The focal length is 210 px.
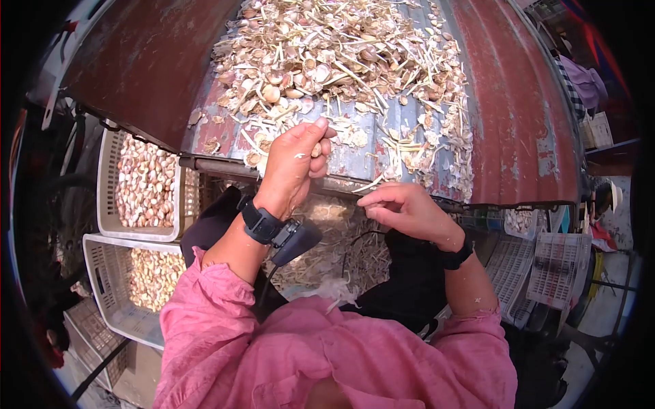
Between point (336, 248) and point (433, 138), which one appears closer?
point (433, 138)

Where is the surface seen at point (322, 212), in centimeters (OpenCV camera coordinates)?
(-1.4, 2.2, 57.6)

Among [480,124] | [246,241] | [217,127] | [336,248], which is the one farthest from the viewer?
[336,248]

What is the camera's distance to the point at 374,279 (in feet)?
2.448

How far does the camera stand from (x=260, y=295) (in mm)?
292

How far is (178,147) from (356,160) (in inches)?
11.96

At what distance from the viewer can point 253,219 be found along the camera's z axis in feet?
0.719

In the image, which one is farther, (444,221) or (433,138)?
(433,138)

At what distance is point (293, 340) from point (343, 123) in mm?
340

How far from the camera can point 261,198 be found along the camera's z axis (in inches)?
8.66

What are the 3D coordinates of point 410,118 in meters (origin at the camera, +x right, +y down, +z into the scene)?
(0.164, -0.169, 0.368)

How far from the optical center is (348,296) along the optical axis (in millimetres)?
368

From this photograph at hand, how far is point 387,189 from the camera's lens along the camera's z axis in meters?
0.268

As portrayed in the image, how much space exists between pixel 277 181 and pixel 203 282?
15.6 centimetres

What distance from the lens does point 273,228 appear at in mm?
224

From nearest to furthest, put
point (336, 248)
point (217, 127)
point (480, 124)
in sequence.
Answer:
point (217, 127) → point (480, 124) → point (336, 248)

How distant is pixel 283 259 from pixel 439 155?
1.147 ft

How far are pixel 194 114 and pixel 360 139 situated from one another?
0.959ft

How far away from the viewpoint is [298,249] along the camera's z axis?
251mm

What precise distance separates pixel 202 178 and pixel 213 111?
0.345m

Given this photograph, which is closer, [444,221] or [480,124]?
[444,221]

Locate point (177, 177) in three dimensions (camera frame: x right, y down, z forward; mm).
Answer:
(-352, -63, 398)

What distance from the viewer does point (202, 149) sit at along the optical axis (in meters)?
0.295
